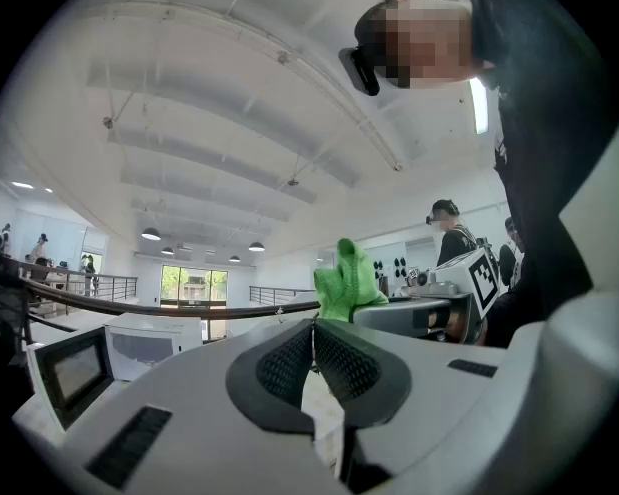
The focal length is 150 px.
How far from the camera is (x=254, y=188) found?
3.768 m

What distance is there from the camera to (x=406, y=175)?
260.5 cm

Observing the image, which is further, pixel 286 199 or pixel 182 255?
pixel 182 255

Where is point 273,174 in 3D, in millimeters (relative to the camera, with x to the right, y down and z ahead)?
(-876, -1772, 3419)

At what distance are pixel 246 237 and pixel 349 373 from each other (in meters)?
6.471

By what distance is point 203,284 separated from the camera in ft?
19.027

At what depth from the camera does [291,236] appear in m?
5.034

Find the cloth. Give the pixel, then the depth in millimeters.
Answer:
[345,285], 136 millimeters

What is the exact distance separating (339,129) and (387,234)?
2207 mm

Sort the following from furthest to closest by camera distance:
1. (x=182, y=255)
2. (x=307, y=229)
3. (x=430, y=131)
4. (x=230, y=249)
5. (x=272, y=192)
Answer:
(x=230, y=249), (x=182, y=255), (x=307, y=229), (x=272, y=192), (x=430, y=131)

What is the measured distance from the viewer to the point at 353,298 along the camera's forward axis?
0.133 m

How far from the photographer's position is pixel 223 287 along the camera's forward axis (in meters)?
6.318

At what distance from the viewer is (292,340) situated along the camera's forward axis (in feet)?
0.264

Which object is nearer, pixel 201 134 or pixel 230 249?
pixel 201 134

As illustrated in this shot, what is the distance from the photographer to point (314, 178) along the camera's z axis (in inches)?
134.56

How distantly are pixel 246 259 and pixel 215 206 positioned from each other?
3.055 metres

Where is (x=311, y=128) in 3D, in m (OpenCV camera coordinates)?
(0.027, -2.009, 2.168)

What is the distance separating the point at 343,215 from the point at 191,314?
138.21 inches
